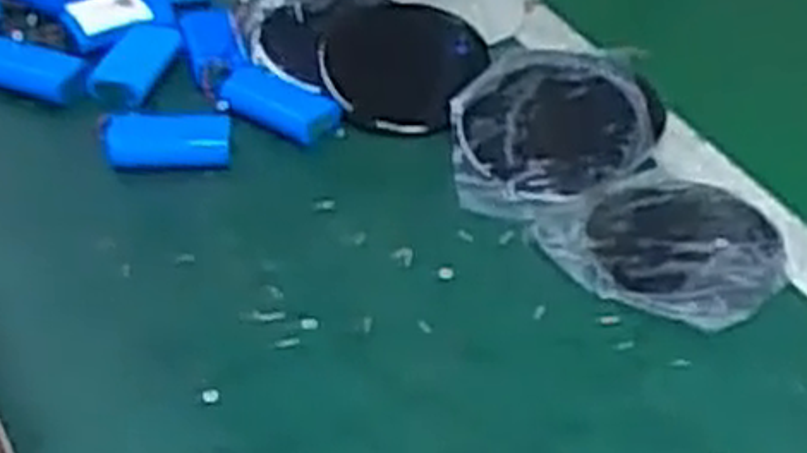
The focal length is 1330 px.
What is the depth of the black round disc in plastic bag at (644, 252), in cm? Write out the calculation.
Edge pixels: (542, 215), (782, 289)
Actual span ~ 13.2 cm
Apparent span = sqrt((782 - 542)**2 + (289 - 215)**2) = 251 px
Depth = focal length * actual span / apparent span = 1330 * 13.2 / 251 = 69.9 cm
